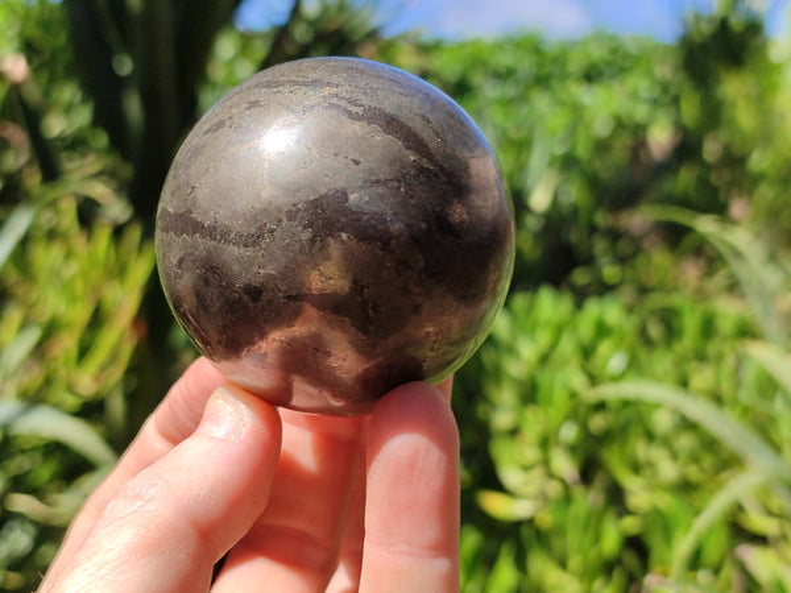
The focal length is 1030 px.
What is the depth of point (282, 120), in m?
0.20
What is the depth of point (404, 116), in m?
0.20
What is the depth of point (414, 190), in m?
0.20
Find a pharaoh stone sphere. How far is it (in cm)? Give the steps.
Position in the image: (335, 235)
Opposite edges: (158, 258), (512, 211)
Span in pixels = sqrt((512 - 158)**2 + (258 - 211)**2) = 357 px
True span ~ 7.0 cm
Distance from the camera = focal length * true span / span in pixels = 1030 * 7.0 / 357 = 20.2 cm
